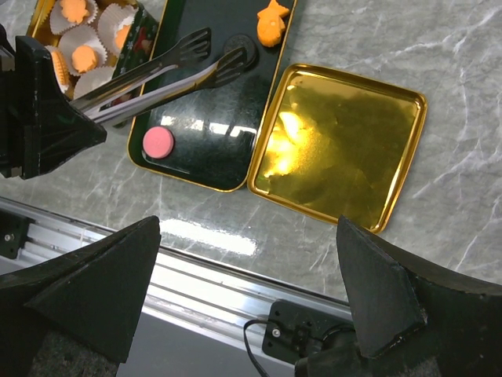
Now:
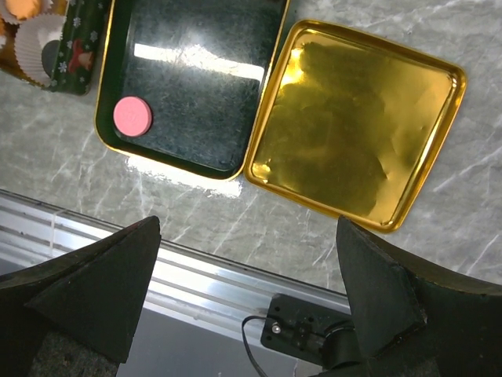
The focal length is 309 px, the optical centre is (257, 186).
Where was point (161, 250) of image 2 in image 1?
[173, 259]
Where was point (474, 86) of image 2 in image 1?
[435, 108]
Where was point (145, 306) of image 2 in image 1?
[155, 314]
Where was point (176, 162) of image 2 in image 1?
[190, 178]
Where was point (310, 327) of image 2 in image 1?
[308, 331]
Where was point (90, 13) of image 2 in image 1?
[133, 65]
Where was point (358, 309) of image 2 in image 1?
on the gripper
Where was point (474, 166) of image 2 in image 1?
[445, 174]
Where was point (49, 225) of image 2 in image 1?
[79, 238]
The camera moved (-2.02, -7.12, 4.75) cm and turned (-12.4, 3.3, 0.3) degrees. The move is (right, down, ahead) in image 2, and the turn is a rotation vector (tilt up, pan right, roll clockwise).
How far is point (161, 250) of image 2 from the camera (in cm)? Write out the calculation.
In image 1: (173, 259)
Lens distortion: small
Without the rotation = (173, 259) rotated by (12.4, -3.3, -0.3) degrees = (156, 192)
Parallax in y = 192 - 250 = -58 px
Pixels from centre = 192 - 186 = 6 px
Depth = (focal length × move down - pixels from centre × move ahead) / parallax = (309 × (-7.12) - 6 × 4.75) / (-58) = (-2200.08 - 28.5) / (-58) = -2228.58 / (-58) = 38.4 cm
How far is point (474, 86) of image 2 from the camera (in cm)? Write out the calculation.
In image 1: (435, 108)
Lens distortion: small
Without the rotation = (435, 108) rotated by (12.4, -3.3, -0.3) degrees = (425, 34)
Parallax in y = 34 - 86 = -52 px
Pixels from centre = 34 - 186 = -152 px
Depth = (focal length × move down - pixels from centre × move ahead) / parallax = (309 × (-7.12) - (-152) × 4.75) / (-52) = (-2200.08 - (-722)) / (-52) = -1478.08 / (-52) = 28.4 cm
